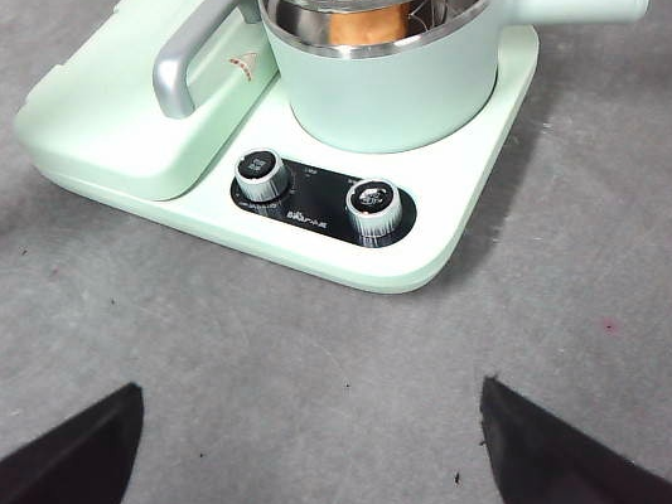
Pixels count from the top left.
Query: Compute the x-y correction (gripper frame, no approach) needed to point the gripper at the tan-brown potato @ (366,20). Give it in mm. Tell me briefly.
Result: Shift 33 mm right and 85 mm up.
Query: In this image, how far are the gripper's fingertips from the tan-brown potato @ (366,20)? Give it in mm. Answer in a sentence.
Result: From the end effector fingertips to the tan-brown potato @ (366,20) it is 288 mm.
